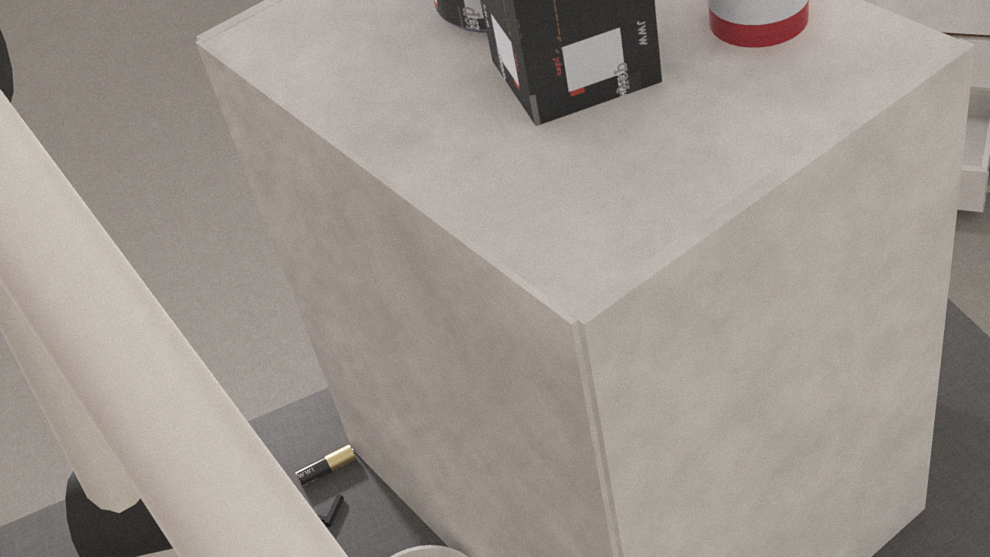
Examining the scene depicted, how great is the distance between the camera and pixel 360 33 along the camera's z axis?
30.98 inches

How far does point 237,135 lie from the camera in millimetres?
851

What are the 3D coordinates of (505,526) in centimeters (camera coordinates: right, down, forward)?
(0.7, 16.3, 84.3)

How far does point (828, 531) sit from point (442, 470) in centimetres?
26.6

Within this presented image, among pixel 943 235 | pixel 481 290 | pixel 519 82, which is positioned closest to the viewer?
pixel 481 290

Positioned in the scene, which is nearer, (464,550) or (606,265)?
(606,265)

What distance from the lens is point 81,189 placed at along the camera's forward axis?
2.837 meters

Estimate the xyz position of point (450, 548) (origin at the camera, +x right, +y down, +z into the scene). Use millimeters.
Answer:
(-33, 203, 964)

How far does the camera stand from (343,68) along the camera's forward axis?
76.2 cm

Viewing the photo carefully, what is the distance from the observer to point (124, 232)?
8.850ft

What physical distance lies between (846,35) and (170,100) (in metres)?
2.541

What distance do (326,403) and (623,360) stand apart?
57.1 cm

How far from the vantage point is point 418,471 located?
0.951m

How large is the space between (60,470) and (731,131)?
6.088 feet

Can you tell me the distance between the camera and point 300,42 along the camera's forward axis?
0.791 m

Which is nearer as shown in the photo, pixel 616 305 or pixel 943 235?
pixel 616 305

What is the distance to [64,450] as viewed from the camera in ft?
2.594
